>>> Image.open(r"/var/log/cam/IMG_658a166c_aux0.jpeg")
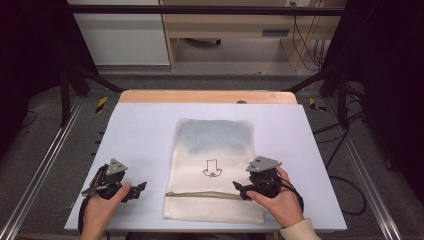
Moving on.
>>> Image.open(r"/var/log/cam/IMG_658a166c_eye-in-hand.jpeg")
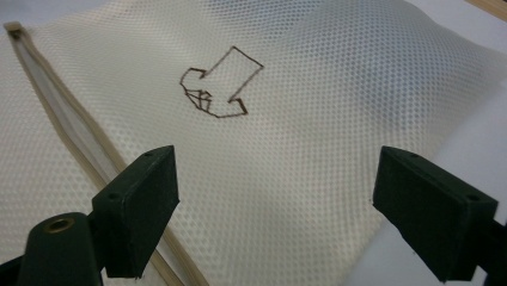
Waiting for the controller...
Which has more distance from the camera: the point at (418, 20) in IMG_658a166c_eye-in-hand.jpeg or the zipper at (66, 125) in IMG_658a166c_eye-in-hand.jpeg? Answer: the point at (418, 20) in IMG_658a166c_eye-in-hand.jpeg
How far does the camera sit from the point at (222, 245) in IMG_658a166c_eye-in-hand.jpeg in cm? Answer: approximately 14.3 cm
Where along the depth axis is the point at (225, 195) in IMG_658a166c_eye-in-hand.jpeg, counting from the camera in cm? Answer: approximately 15.7 cm
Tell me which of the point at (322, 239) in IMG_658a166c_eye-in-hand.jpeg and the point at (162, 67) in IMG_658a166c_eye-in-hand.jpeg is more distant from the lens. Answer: the point at (162, 67) in IMG_658a166c_eye-in-hand.jpeg
